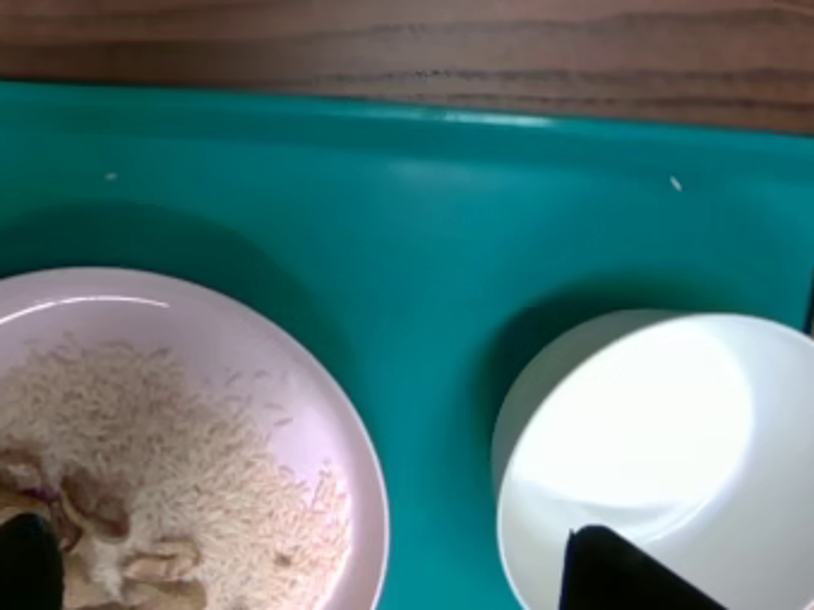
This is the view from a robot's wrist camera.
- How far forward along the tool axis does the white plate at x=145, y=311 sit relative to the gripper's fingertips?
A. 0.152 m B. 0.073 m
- A. 0.152 m
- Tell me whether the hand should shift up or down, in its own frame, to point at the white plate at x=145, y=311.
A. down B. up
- A. down
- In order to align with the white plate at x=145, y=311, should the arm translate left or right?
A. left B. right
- A. left
